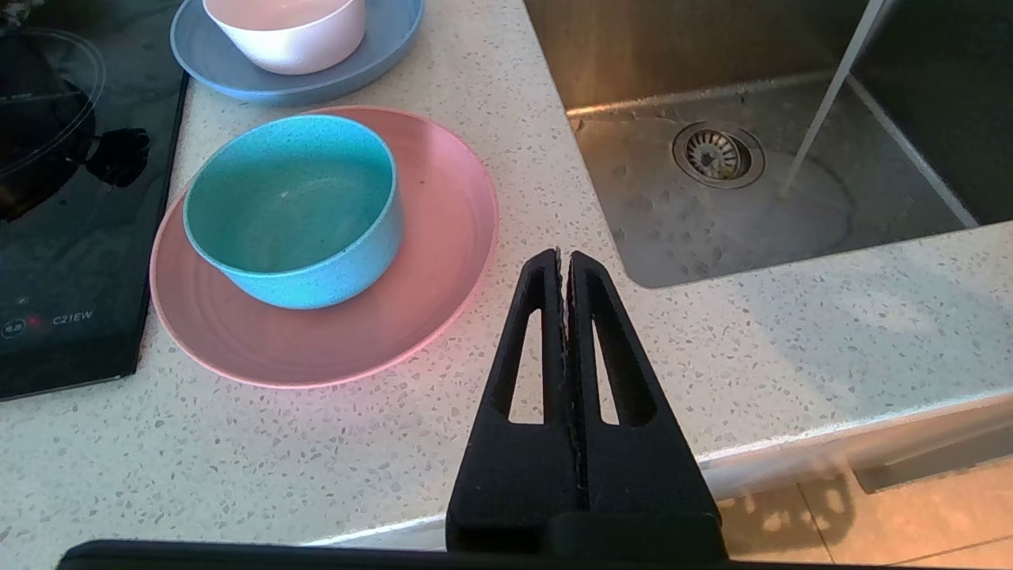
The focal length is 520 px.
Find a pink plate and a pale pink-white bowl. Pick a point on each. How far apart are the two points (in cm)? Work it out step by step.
Pink plate: pixel (272, 347), depth: about 29.3 cm
Pale pink-white bowl: pixel (297, 36), depth: about 36.9 cm
Offset in the image plane: about 21.6 cm
Depth offset = 36.9 - 29.3 = 7.6 cm
Distance = sqrt(offset in the image plane^2 + depth offset^2) = sqrt(21.6^2 + 7.6^2) = 22.9 cm
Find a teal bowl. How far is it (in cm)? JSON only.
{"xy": [294, 218], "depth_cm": 32.8}
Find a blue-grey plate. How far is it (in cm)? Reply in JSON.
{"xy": [212, 60], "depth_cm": 39.5}
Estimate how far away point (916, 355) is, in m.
0.290
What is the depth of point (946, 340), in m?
0.294
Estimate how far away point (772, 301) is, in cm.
30.7
